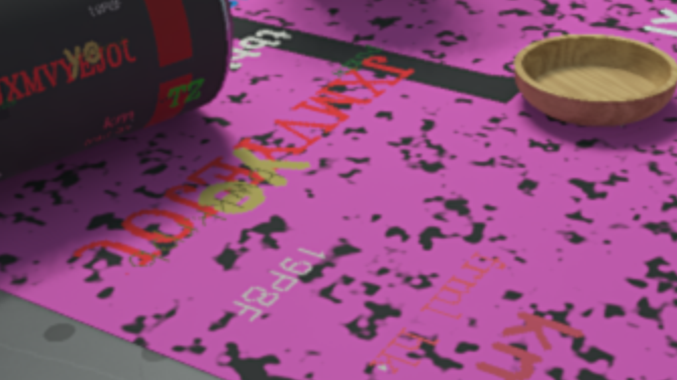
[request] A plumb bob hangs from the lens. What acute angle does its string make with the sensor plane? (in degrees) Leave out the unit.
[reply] 30
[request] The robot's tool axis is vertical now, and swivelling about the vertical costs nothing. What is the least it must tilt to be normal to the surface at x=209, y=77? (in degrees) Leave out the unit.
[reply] 67
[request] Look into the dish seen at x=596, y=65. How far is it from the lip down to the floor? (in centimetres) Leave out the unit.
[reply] 0.9
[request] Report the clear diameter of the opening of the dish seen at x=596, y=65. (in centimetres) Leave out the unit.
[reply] 4.6
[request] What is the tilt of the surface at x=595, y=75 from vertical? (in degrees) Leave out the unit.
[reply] 89
